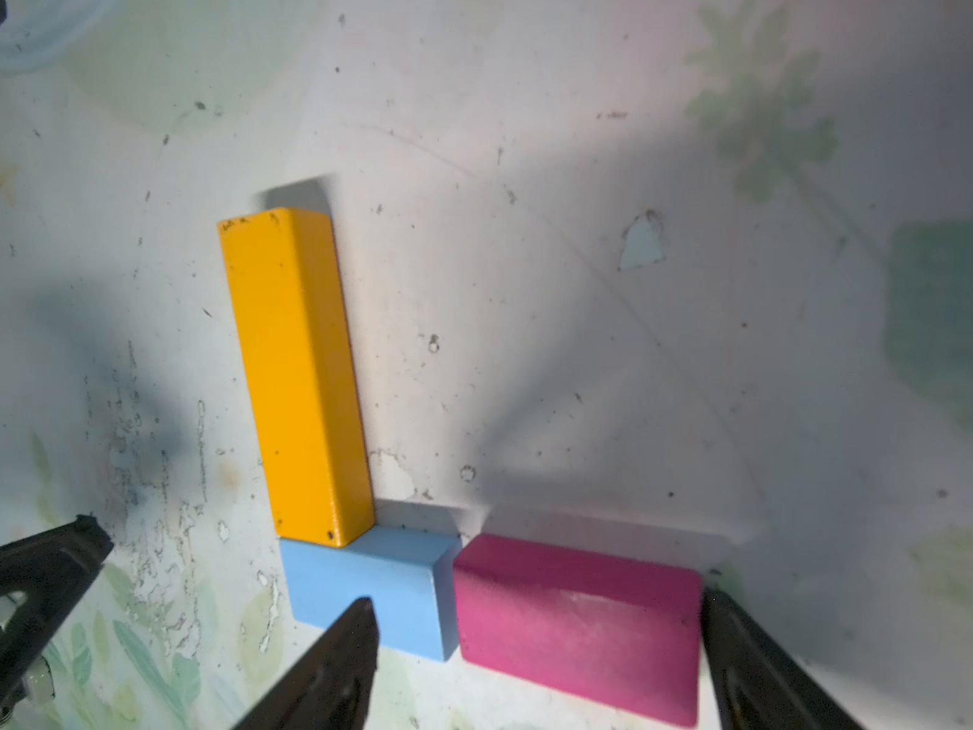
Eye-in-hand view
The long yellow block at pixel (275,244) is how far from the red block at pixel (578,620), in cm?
Around 11.7 centimeters, point to point.
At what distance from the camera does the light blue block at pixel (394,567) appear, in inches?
Approximately 4.5 inches.
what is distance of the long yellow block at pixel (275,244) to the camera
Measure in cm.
Its depth is about 10.9 centimeters.
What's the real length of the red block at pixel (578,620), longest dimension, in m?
Roughly 0.058 meters at its longest.
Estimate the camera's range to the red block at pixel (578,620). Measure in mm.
Close to 96 millimeters.
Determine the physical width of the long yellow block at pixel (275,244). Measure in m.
Looks like 0.031 meters.
